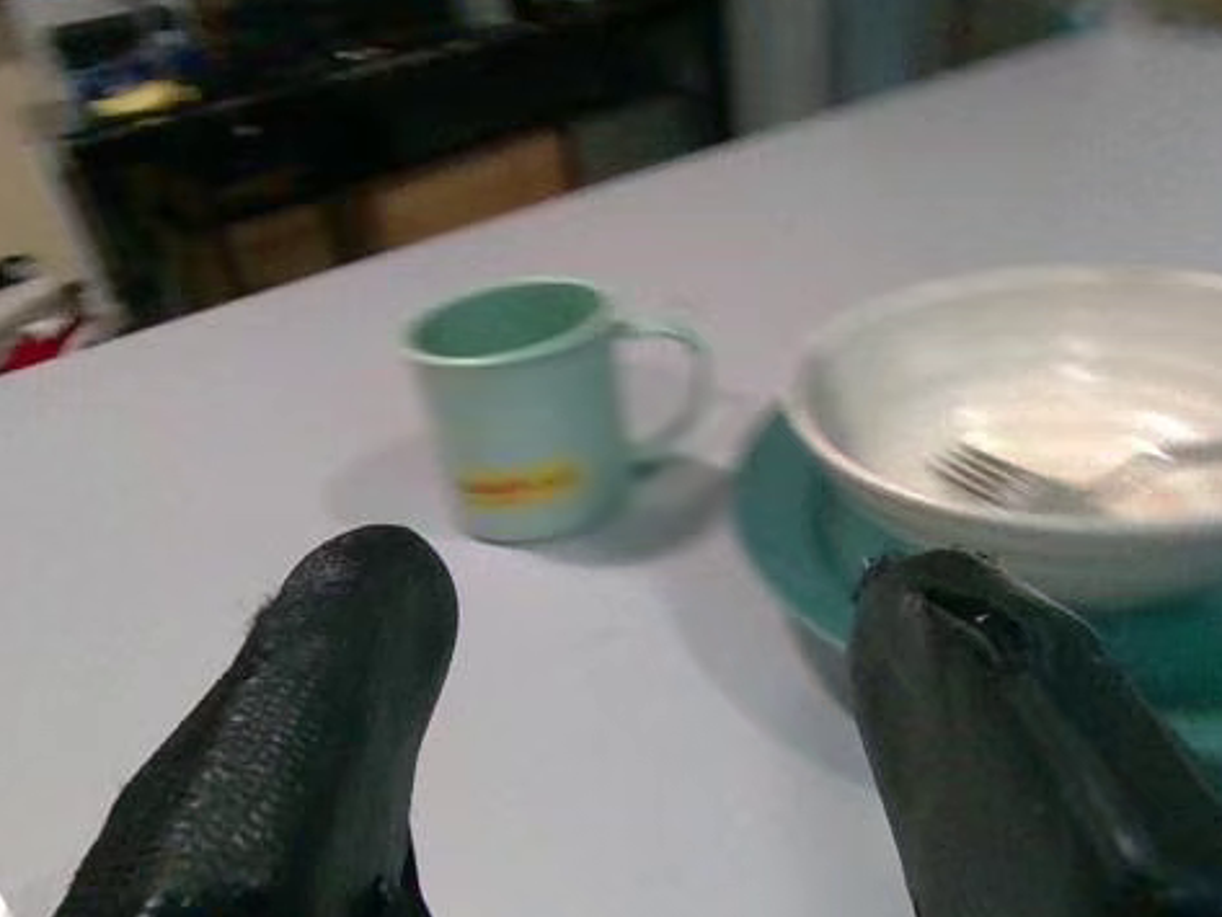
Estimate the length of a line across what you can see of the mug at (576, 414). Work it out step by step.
Real size ≈ 9.5 cm
Endpoints: (535, 282), (608, 516)
Size in pixels = √((608 - 535)² + (516 - 282)²) = 245 px
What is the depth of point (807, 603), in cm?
28.9
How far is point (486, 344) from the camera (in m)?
0.407
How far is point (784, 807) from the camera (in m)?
0.269
